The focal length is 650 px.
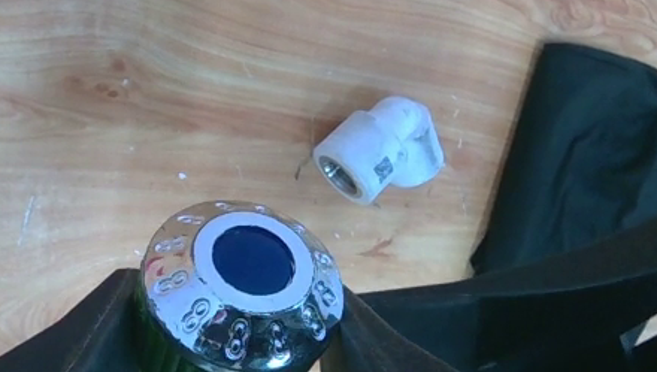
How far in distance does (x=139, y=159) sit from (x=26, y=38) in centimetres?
6.8

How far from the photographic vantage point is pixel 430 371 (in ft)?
0.303

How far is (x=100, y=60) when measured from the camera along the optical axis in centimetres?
24.4

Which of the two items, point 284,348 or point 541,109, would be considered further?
point 541,109

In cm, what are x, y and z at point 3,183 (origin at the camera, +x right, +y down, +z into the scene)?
(-12.5, -0.1, 23.4)

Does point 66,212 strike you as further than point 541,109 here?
No

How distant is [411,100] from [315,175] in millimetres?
60

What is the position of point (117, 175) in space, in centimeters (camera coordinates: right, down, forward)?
(-8.9, -0.5, 26.3)

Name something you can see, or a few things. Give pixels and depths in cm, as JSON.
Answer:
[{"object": "black cloth", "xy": [605, 145], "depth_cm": 47.6}, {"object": "white fitting", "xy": [380, 150], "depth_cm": 30.7}]

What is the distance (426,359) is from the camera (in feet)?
0.320

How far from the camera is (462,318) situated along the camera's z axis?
0.631 feet

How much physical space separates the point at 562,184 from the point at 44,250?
337 millimetres

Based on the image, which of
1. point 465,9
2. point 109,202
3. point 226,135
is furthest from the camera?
point 465,9

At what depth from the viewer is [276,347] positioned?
113mm

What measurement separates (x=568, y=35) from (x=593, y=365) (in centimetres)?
27.9

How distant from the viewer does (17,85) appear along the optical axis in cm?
22.6

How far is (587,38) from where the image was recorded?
44.3 cm

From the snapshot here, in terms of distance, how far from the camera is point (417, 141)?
32.1 centimetres
